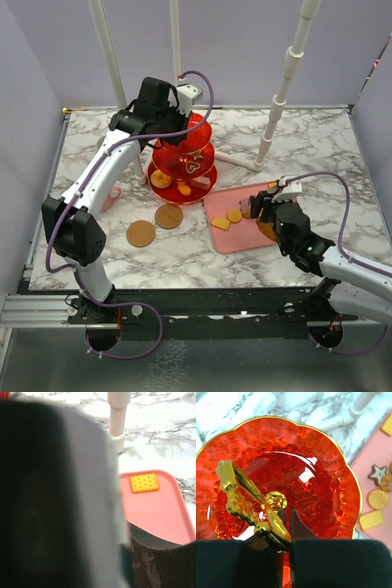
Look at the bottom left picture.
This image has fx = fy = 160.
<question>The square yellow cookie seen at (144, 483) — how wide is it in reality?</question>
<answer>About 1.9 in, judging by the image.</answer>
<question>Depth of the square yellow cookie seen at (144, 483) from the viewer?</question>
<answer>About 11.2 in from the camera.</answer>
